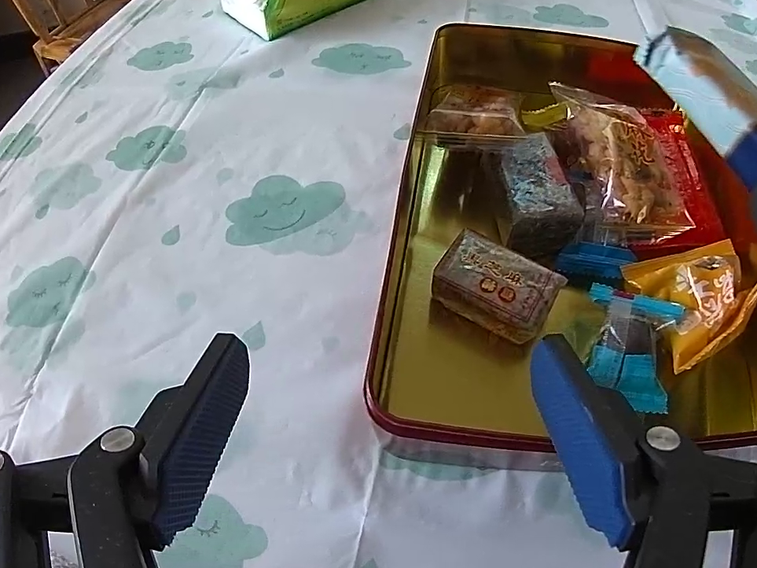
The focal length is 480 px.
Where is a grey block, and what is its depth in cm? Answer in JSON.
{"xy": [538, 197], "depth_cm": 21.7}
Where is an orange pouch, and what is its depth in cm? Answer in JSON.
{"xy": [703, 300], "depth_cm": 17.4}
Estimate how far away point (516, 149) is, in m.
0.24
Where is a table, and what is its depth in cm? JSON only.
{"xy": [93, 186], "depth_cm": 28.0}
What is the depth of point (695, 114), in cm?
13.0
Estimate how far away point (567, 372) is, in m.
0.10
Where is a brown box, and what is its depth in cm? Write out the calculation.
Position in the image: (498, 285)
Endpoints: (440, 260), (548, 316)
Size in pixels = sqrt((548 - 440)^2 + (316 - 260)^2) = 122 px
Real size: about 5.1 cm
Distance = focal length * real size / size in pixels = 480 * 5.1 / 122 = 20.1 cm
